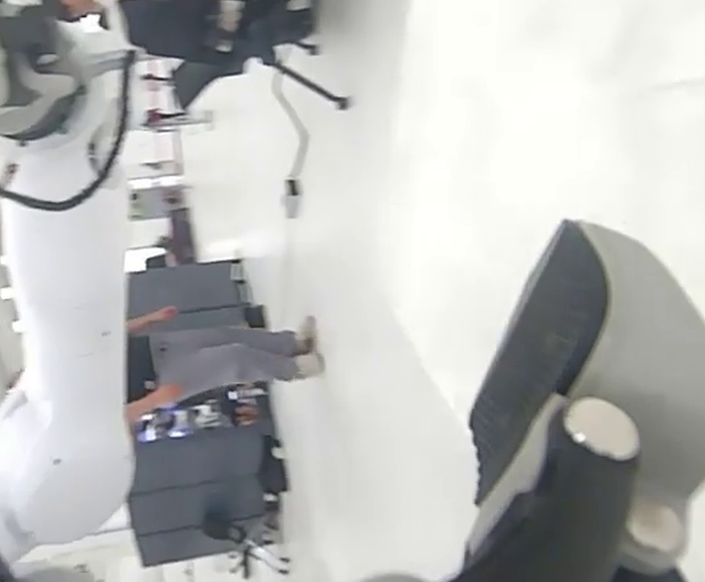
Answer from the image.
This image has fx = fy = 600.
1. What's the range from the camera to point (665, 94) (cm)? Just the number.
24.2
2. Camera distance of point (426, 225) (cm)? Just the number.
44.1
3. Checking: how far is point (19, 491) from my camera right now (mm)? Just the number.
431
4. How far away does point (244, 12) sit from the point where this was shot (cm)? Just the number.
224.1
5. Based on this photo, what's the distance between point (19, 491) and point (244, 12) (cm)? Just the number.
223.2
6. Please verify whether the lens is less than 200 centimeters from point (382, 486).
No.
